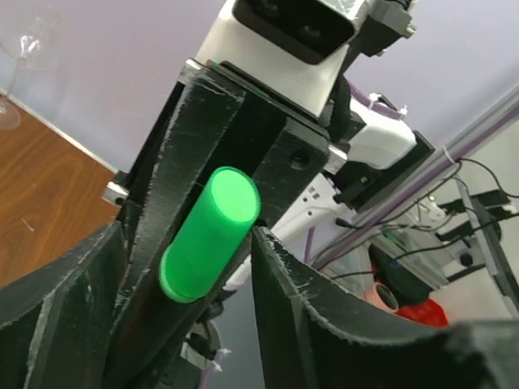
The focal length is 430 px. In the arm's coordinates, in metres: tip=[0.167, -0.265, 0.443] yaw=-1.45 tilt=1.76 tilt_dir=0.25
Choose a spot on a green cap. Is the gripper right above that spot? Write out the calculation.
Green cap: at (225, 213)
Going straight down, the gripper lands at: (159, 262)
Gap right in the picture ≈ -0.006 m (measured parallel to the ground, though from here the point appears right of the landing spot)
Gap up in the picture ≈ -0.023 m (measured parallel to the ground, though from here the point appears above the landing spot)
Picture right, in the arm's axes = (cos(yaw), sin(yaw)) = (cos(-1.45), sin(-1.45)) = (0.121, -0.993)
Picture up, in the arm's axes = (-sin(yaw), cos(yaw)) = (0.993, 0.121)
Move = gap right × picture right + gap up × picture up = -0.006 × (0.121, -0.993) + (-0.023) × (0.993, 0.121) = (-0.024, 0.003) m
Goal = tip + move = (0.167, -0.265) + (-0.024, 0.003) = (0.143, -0.262) m
Distance to move = √((-0.024)² + 0.003²) = 0.024 m
Lined up (within 0.02 m)? 0.024 ≥ 0.02, so no
